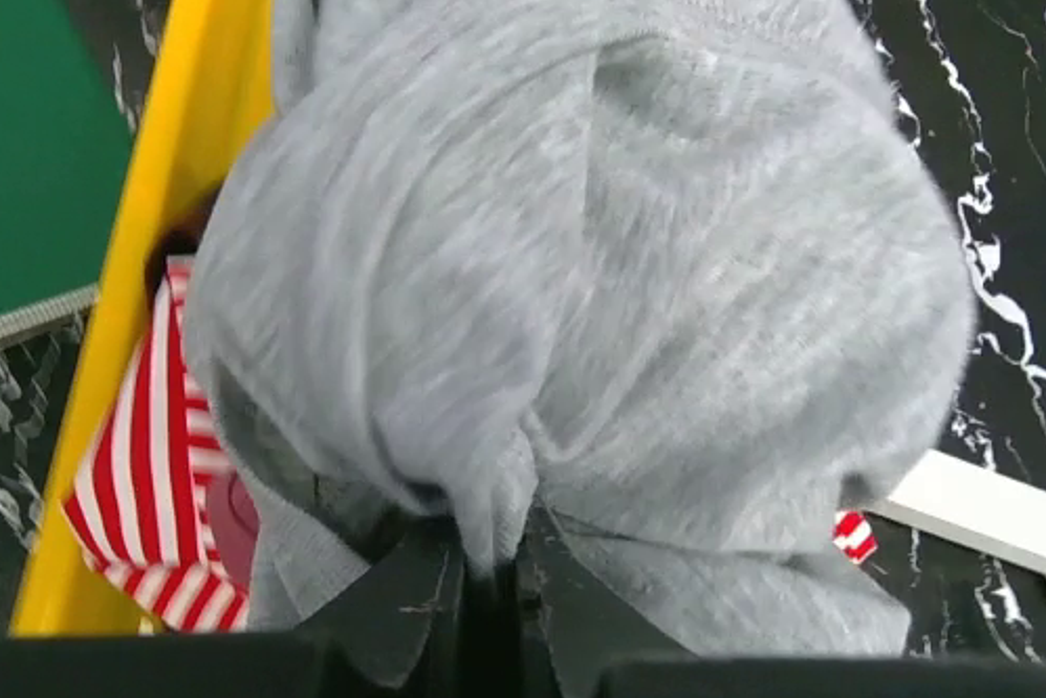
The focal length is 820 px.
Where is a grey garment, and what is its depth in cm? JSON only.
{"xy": [581, 235], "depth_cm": 10.5}
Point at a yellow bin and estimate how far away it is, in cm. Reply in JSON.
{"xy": [208, 84], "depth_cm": 28.2}
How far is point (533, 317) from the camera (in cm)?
10.2
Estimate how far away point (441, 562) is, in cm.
10.5
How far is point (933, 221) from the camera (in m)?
0.119
